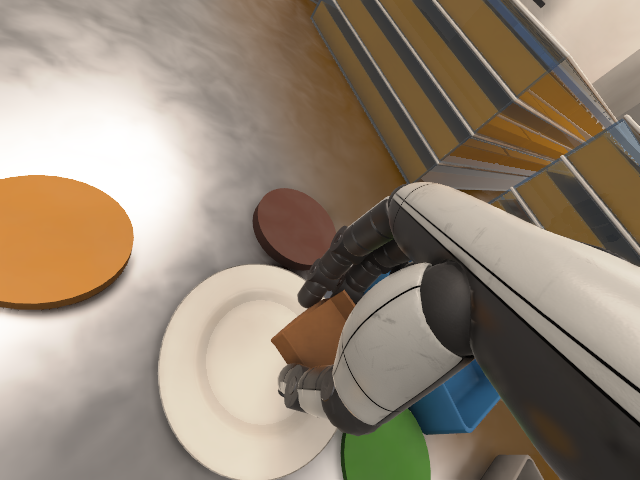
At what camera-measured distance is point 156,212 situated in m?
0.293

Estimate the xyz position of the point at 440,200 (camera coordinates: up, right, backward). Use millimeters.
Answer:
(17, 51, -127)

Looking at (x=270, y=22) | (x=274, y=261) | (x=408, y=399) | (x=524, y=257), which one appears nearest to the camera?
(x=524, y=257)

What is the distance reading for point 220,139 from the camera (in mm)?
390

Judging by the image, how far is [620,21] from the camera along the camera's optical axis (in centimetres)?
149.2

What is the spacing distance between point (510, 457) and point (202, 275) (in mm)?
412

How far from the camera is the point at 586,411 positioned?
6.0cm

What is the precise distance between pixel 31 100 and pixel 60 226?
14.9cm

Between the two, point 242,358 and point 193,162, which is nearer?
point 242,358

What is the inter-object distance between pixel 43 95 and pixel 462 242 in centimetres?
39.5

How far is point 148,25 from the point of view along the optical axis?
16.72 inches

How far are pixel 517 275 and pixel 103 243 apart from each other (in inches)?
11.02

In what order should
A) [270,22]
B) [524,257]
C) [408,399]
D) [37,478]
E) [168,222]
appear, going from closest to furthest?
[524,257], [408,399], [37,478], [168,222], [270,22]

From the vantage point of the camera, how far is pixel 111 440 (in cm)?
19.8

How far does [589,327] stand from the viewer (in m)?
0.064

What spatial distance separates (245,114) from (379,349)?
42.6 cm

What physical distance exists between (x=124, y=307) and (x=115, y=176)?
0.433 feet

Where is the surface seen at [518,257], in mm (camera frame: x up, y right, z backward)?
(-5, 55, -83)

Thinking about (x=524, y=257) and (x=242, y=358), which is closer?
(x=524, y=257)

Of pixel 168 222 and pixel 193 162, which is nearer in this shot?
pixel 168 222

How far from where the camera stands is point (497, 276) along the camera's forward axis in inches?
3.31

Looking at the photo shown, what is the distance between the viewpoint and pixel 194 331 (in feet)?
0.808

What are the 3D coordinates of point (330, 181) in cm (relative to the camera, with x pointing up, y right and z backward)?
(9.3, 1.7, -47.5)
